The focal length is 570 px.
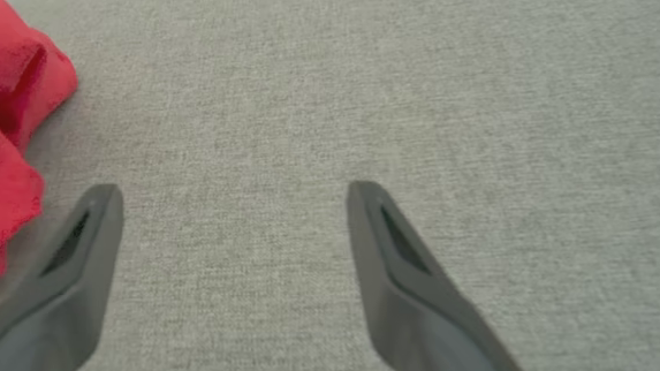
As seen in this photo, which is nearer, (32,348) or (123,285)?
(32,348)

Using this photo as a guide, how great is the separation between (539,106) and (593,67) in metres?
0.031

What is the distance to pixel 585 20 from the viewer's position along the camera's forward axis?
0.816 feet

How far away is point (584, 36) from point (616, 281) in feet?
0.374

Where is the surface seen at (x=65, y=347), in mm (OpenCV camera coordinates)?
(-37, 23, 75)

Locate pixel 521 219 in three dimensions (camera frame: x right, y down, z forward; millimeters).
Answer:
(54, 10, 180)

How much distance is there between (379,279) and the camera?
92 mm

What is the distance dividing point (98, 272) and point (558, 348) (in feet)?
0.384

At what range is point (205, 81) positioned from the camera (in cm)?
23.8

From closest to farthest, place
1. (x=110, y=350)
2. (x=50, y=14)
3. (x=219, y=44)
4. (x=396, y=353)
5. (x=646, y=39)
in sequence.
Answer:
(x=396, y=353)
(x=110, y=350)
(x=646, y=39)
(x=219, y=44)
(x=50, y=14)

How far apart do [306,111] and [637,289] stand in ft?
0.381

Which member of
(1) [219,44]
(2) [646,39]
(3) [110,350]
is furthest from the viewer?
(1) [219,44]

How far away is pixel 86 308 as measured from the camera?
0.079 meters

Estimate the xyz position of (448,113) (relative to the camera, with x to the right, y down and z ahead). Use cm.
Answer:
(4.1, -2.6, 21.3)

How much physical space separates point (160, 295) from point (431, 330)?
0.107 meters

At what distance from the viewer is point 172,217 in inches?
7.33

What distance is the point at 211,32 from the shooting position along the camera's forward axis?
0.267 meters

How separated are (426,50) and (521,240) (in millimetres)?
97

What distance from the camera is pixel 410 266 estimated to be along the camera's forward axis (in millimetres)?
92

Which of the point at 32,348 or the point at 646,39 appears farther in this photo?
the point at 646,39

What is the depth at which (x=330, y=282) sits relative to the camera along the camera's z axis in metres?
0.168

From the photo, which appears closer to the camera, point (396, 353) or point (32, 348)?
point (32, 348)

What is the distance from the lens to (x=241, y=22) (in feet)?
0.895
